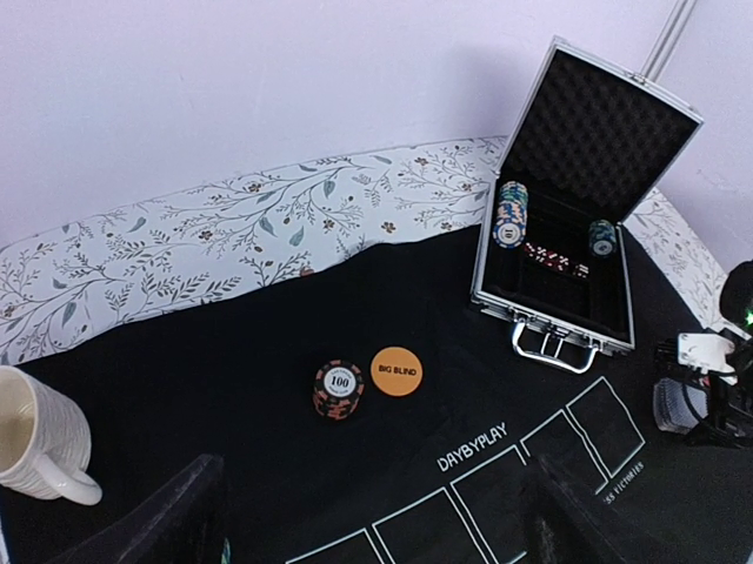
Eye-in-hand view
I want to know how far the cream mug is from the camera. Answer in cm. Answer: 20.9 cm
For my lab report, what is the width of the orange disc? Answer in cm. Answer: 4.9 cm
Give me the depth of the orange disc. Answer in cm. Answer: 36.7 cm
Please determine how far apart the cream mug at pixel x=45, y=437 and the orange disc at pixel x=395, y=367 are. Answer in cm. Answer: 30.7 cm
